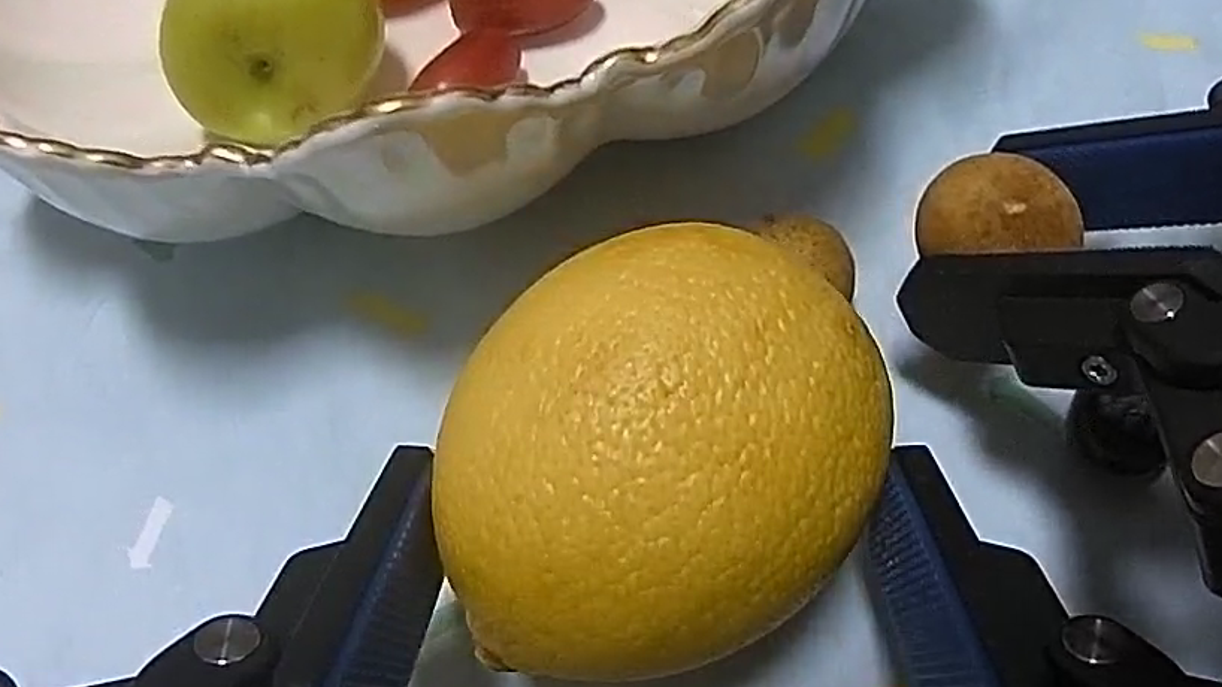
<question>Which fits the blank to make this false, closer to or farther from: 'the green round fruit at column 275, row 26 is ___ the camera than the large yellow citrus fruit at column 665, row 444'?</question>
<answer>Closer to.</answer>
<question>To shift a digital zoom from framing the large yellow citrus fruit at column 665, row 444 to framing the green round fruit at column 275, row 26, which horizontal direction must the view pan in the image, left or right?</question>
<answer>Left.</answer>
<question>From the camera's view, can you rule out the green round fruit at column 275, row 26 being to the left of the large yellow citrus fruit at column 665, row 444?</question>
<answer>No.</answer>
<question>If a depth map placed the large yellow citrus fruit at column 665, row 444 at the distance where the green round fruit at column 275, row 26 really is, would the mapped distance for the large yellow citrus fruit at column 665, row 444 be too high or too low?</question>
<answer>Too high.</answer>
